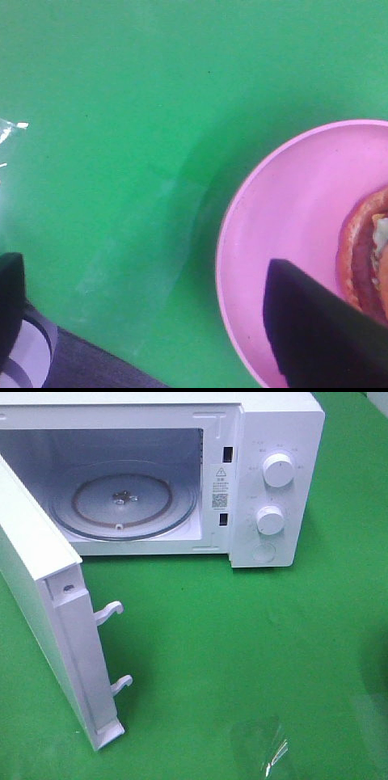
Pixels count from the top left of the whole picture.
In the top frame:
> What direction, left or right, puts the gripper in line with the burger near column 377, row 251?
Right for the burger near column 377, row 251.
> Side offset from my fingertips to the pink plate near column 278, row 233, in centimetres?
Roughly 9.2 centimetres right.
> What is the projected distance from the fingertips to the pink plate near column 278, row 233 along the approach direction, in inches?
Close to 5.7 inches.
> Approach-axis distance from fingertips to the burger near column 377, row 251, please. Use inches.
Approx. 4.7 inches.
